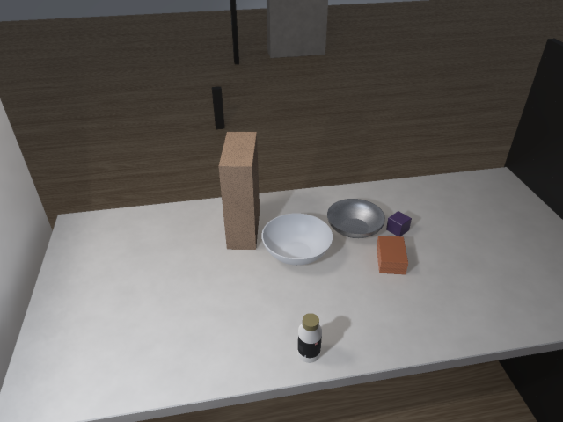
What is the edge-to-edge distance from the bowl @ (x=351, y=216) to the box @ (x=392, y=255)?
1.4 centimetres
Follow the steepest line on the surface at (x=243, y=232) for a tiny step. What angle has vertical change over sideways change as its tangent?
90°
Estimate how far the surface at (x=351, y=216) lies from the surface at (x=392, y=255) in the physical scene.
19.8 centimetres
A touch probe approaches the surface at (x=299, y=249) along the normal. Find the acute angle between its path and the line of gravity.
0°
